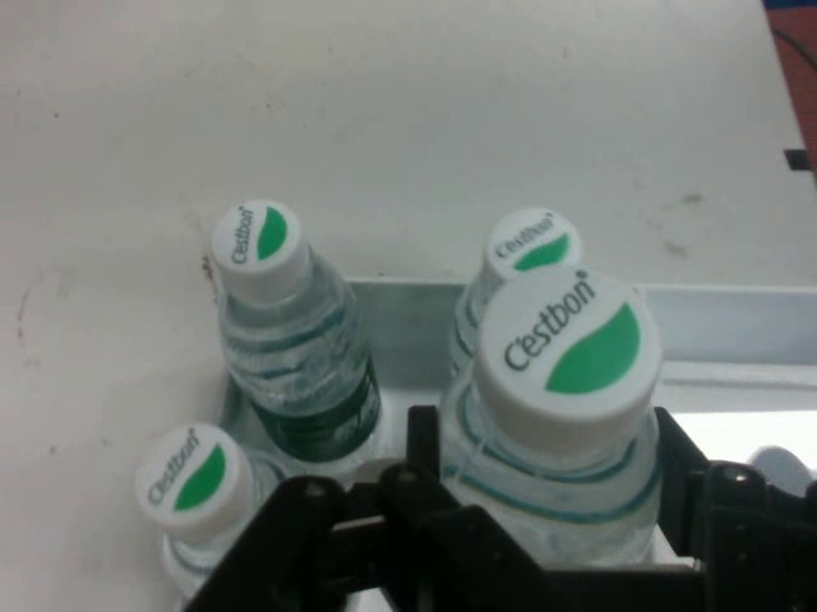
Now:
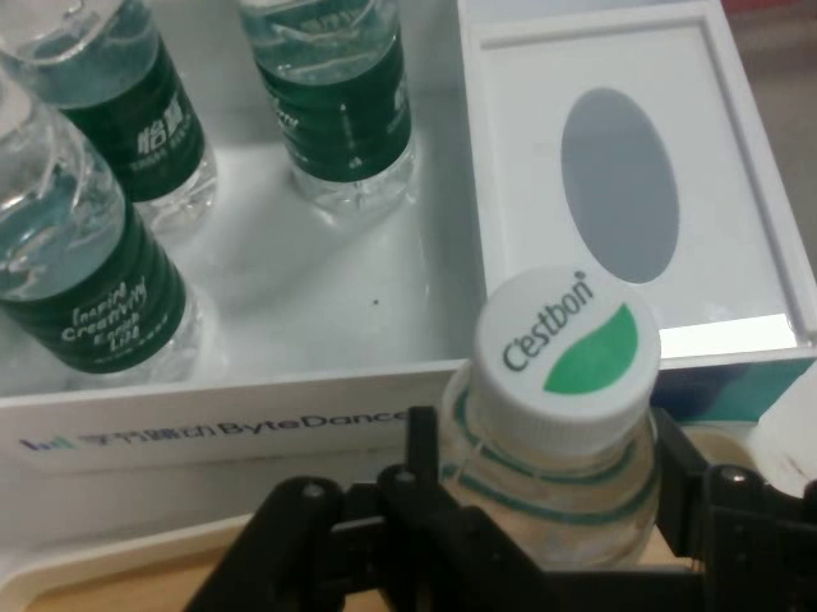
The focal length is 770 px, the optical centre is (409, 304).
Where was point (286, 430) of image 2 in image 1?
out of view
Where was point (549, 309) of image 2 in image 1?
moved
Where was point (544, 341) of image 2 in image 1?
moved
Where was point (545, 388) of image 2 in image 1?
moved
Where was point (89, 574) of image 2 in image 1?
out of view
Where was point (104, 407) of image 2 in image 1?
out of view
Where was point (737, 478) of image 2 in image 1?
on the gripper
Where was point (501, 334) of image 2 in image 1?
moved
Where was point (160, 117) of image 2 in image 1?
[357, 414]
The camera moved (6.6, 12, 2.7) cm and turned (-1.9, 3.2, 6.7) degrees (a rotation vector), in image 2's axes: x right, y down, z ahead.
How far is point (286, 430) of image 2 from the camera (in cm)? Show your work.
In image 1: out of view, so can't triangulate
Estimated depth ≈ 30.2 cm
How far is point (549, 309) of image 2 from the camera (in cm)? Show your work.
In image 1: it moved, so can't triangulate
Estimated depth ≈ 13.9 cm
